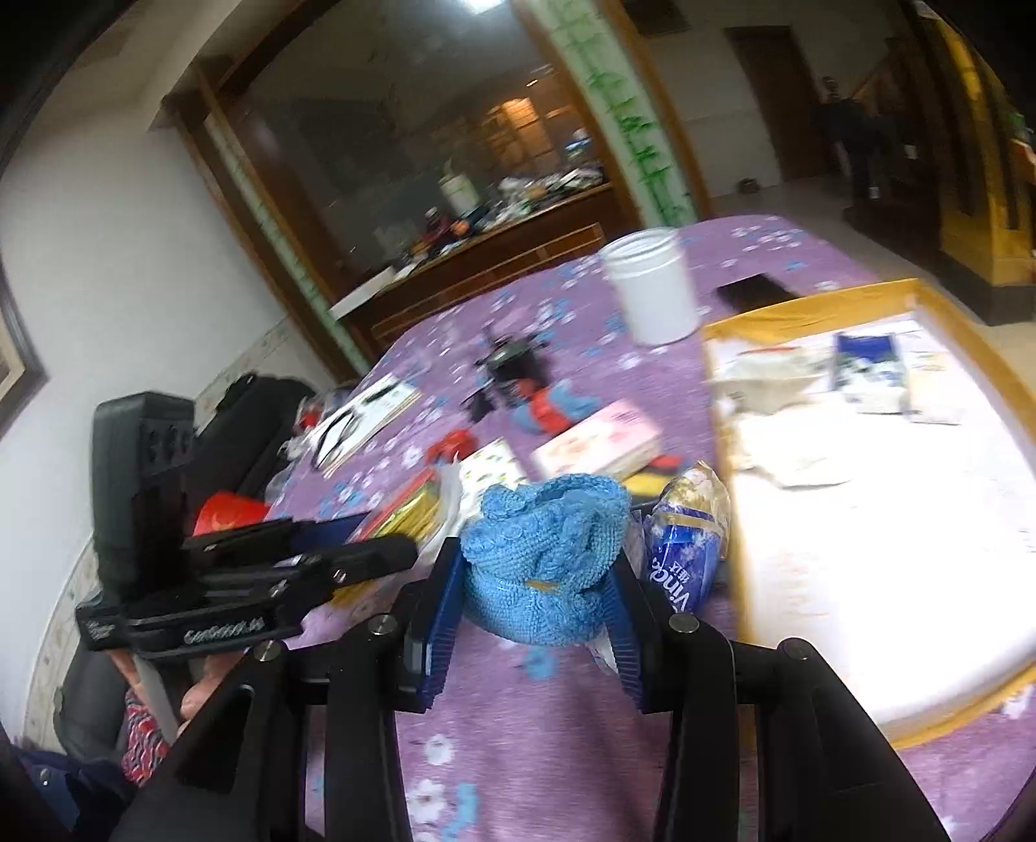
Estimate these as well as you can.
Can you tell whether the bunched blue cloth is broader than 24 mm? Return a boolean.

True

Compute the depth of the tray in camera coordinates. Give it in mm.

219 mm.

Find the distance between the bunched blue cloth and the camera. Give it in mm.

103 mm.

